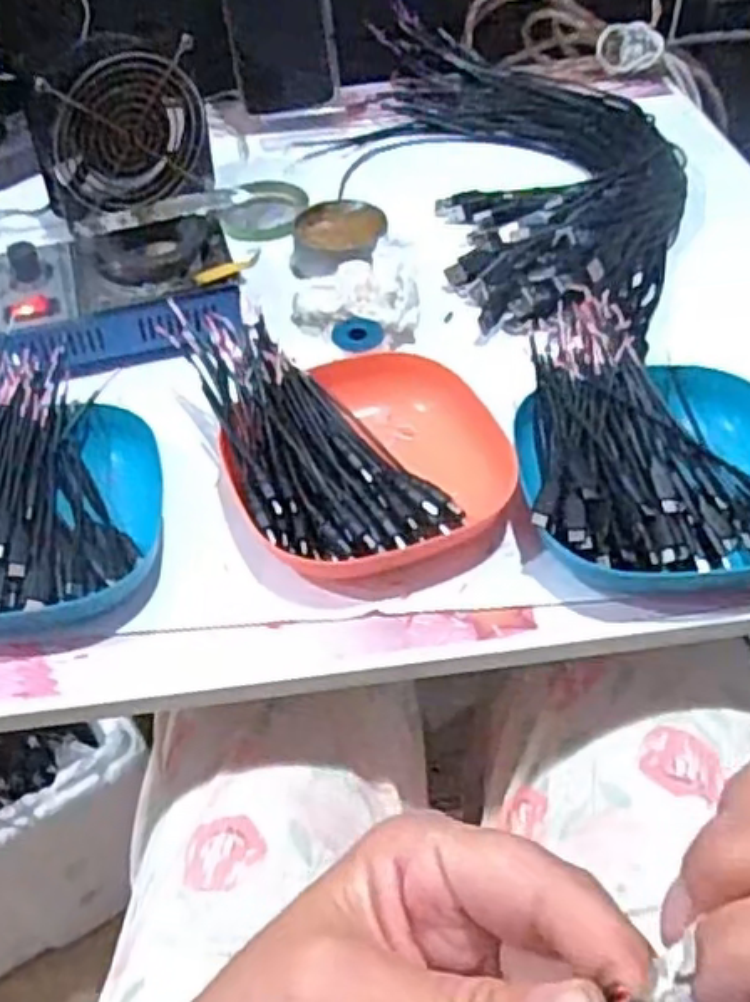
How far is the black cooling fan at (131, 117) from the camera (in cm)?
69.8
